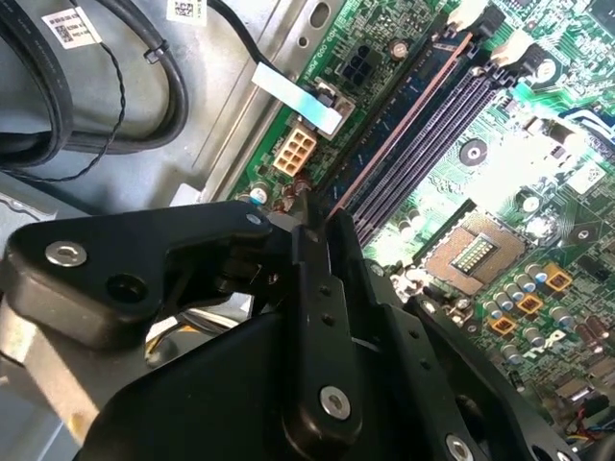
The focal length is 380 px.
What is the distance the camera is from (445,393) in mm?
77

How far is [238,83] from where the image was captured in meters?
0.17

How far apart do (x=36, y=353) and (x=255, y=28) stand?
13.9 cm

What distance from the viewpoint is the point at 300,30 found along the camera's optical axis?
15.1 centimetres

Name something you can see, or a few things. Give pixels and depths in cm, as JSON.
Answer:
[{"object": "ram", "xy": [399, 119], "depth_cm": 12.7}]

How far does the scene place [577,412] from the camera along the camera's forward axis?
0.22 metres

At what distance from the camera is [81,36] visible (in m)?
0.15

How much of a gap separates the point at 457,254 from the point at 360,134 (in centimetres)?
8.2

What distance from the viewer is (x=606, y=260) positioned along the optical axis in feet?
0.63

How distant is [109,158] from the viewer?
181mm

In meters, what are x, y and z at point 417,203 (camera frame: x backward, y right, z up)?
(-0.177, 0.052, 0.012)

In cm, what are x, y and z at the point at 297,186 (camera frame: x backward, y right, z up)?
(-16.1, -0.4, 1.8)

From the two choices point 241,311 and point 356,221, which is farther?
point 241,311

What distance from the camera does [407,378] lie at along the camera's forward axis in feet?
0.25

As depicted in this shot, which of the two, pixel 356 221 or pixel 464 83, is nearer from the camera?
pixel 464 83

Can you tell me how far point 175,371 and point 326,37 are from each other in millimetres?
129

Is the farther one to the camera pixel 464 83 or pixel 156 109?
pixel 156 109

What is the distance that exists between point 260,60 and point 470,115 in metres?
0.09
